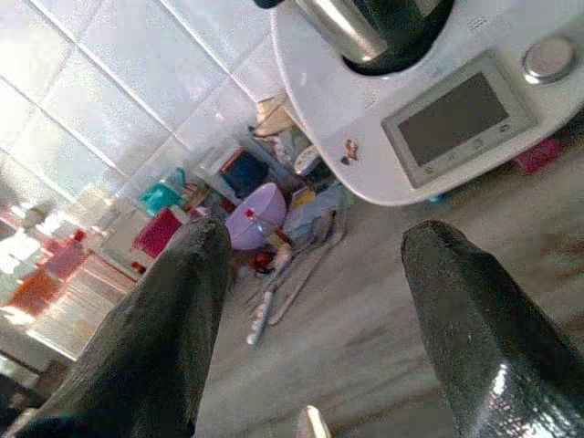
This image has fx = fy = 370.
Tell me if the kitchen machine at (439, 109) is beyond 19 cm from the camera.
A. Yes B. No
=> A
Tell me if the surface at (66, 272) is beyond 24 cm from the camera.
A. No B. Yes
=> B
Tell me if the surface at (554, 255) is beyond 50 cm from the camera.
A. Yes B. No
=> B
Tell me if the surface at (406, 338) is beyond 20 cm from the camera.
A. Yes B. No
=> A
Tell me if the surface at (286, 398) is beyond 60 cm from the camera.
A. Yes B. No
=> B
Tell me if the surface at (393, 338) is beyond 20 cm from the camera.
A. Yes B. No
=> A
